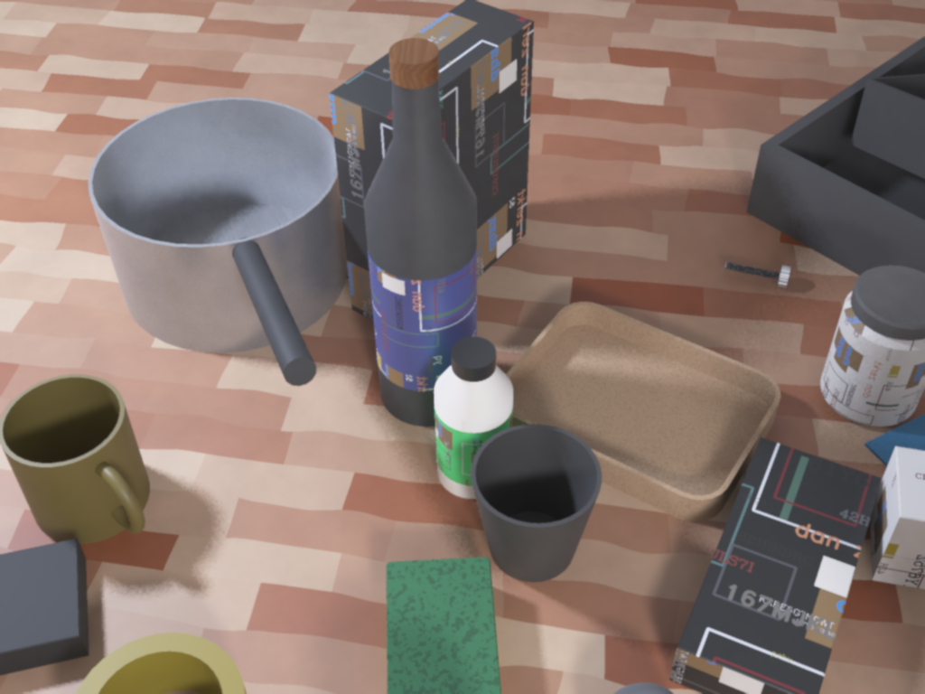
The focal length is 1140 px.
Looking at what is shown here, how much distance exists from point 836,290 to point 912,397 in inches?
6.21

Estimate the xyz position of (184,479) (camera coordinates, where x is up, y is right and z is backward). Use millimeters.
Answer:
(-97, -204, -841)

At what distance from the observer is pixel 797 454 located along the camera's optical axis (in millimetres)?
801

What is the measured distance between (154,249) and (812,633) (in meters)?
0.533

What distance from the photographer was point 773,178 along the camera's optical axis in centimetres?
101.1

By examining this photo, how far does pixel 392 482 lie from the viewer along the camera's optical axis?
0.838m

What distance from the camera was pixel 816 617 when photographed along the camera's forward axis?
0.709 metres

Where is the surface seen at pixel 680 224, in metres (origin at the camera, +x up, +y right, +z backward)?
(0.112, 0.199, -1.044)

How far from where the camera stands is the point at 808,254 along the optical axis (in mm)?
1013

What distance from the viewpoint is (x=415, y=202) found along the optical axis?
734mm

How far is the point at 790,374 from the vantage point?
910mm

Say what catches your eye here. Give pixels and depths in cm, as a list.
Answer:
- jar (879, 348): 81.2 cm
- bottle (419, 242): 74.5 cm

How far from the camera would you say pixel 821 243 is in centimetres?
100.7

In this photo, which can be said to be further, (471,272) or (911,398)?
(911,398)

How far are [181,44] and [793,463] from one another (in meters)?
0.835

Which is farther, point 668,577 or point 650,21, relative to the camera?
point 650,21

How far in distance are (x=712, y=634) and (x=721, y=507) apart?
131 mm

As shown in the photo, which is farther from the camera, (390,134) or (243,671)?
(390,134)
